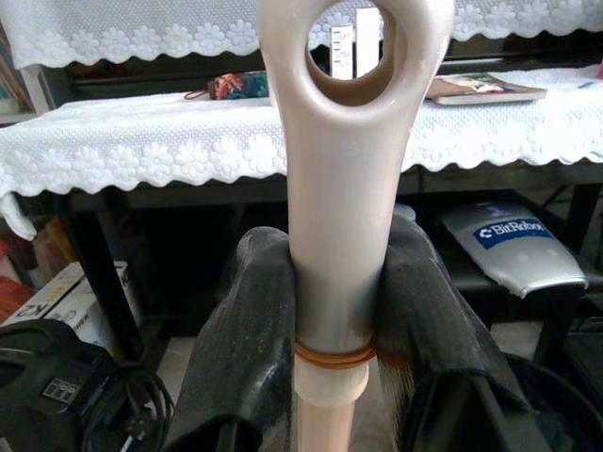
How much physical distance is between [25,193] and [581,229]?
4.300ft

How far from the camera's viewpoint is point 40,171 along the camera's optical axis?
0.654 meters

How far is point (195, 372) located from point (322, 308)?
33mm

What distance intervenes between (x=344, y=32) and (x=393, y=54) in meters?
0.705

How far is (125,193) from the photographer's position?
67.3 centimetres

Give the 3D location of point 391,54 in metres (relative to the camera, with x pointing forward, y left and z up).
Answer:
(0.063, -0.015, 0.029)

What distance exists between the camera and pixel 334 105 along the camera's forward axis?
60mm

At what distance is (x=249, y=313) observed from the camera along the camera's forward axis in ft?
0.211

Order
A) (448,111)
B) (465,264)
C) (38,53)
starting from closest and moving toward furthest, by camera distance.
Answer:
1. (448,111)
2. (465,264)
3. (38,53)

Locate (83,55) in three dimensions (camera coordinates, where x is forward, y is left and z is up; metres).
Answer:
(0.843, 0.503, 0.391)

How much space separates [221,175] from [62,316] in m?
0.616

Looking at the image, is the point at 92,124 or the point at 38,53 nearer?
the point at 92,124

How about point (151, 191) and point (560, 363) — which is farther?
point (560, 363)

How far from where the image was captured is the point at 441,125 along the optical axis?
2.042 feet

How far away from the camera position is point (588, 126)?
0.616 meters

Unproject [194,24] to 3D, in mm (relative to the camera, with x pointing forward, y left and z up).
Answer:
(818, 242, 444)

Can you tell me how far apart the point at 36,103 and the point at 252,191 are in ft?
2.482

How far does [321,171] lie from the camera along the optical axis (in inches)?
2.58

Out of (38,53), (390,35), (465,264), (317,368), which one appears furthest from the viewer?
(38,53)

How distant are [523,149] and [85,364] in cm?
86.6

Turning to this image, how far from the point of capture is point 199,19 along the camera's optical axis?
814 millimetres

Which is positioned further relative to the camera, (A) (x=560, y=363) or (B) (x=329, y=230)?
(A) (x=560, y=363)

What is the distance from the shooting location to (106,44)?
0.835 metres
